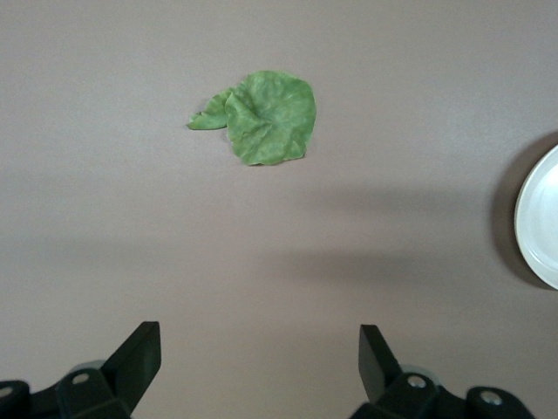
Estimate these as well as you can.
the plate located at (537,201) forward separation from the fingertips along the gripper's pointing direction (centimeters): 23
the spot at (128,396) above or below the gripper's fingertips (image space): below
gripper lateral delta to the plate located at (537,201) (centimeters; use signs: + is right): 31
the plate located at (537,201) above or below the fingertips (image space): above
